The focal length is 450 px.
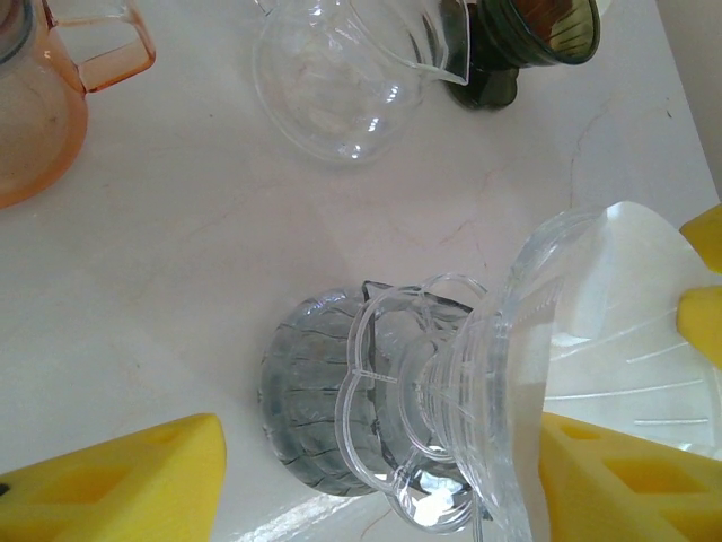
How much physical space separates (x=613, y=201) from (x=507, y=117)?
152mm

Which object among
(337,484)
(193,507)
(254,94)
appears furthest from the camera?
(254,94)

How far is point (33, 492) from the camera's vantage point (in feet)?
0.20

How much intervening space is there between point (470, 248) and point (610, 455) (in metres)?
0.27

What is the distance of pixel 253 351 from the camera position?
0.780 feet

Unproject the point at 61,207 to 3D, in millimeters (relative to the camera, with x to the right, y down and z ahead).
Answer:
(-141, -30, 206)

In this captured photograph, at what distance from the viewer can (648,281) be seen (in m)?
0.14

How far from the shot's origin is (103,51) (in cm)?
22.7

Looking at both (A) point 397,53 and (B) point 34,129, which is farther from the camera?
(A) point 397,53

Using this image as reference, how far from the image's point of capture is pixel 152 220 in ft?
0.74

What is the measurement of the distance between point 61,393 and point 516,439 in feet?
0.64

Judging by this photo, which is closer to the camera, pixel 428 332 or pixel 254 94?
pixel 428 332

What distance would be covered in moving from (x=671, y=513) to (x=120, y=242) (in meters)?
0.23

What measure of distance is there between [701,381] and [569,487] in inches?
4.03

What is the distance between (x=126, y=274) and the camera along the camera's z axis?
0.21m

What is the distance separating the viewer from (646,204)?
47.2cm

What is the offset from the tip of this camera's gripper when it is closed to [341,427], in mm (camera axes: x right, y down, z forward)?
(-9, 25, 76)

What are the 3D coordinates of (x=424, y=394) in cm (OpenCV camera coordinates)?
(2.2, 4.4, 15.6)

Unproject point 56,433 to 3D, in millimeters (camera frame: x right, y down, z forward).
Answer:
(-132, 70, 190)

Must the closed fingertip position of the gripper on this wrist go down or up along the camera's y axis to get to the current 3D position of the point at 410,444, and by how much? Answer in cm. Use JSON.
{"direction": "down", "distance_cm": 2.9}

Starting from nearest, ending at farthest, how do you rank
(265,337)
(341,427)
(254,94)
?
(341,427) → (265,337) → (254,94)

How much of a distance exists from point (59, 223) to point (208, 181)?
7.3 cm

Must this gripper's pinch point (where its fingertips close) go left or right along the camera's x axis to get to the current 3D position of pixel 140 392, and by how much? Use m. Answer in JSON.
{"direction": "left", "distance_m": 0.106}

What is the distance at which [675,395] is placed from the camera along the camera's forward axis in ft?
0.47

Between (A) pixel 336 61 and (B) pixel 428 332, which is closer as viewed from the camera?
(B) pixel 428 332

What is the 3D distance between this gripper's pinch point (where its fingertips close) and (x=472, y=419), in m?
0.02

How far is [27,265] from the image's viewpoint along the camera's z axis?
195 millimetres
